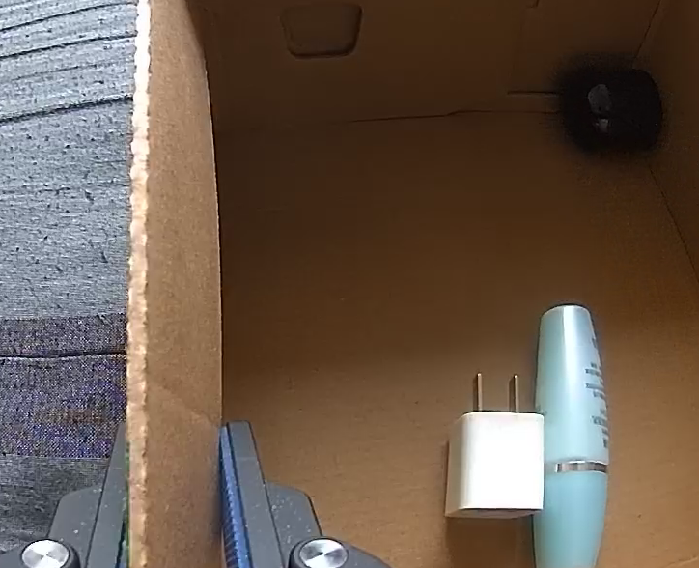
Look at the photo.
Prompt: Distance of the spot at pixel (x=584, y=165) from the lens in inches?
Response: approximately 9.9 inches

Prompt: Depth of the spot at pixel (x=326, y=175) from the viewer in inches?
Response: approximately 9.2 inches

Prompt: I'd like to know the distance between the spot at pixel (x=584, y=165) and the spot at pixel (x=326, y=175). In inches, please.
Response: approximately 4.7 inches

Prompt: Length of the straight line joining the spot at pixel (x=292, y=216) and the spot at pixel (x=341, y=482) in inches?
Response: approximately 3.9 inches

Prompt: how far is the spot at pixel (x=401, y=42) from the spot at pixel (x=616, y=268) in real life
In inches, please.
Response: approximately 4.9 inches

Prompt: Where along the depth axis is the spot at pixel (x=401, y=42), counting from the camera in inches?
Response: approximately 8.6 inches

Prompt: how about the spot at pixel (x=514, y=332), is it farther than 6 inches from the camera
Return a boolean.
Response: true

